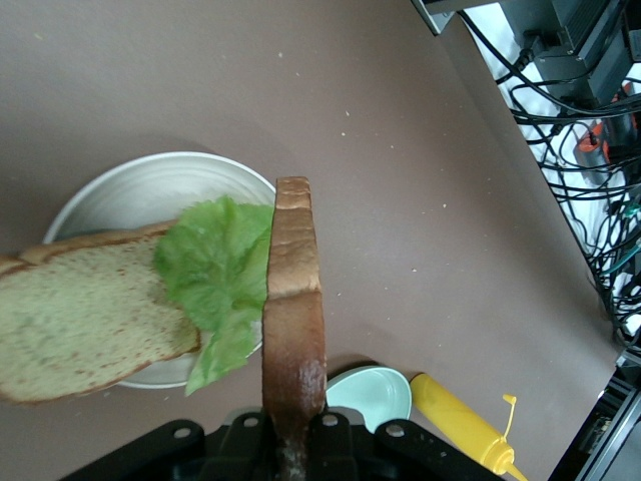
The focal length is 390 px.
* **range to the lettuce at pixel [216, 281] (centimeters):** 27.3
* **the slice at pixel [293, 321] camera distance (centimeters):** 12.0
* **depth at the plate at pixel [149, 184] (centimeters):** 28.1
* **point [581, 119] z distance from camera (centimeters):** 49.5
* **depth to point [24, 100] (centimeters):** 24.1
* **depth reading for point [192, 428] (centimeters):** 11.2
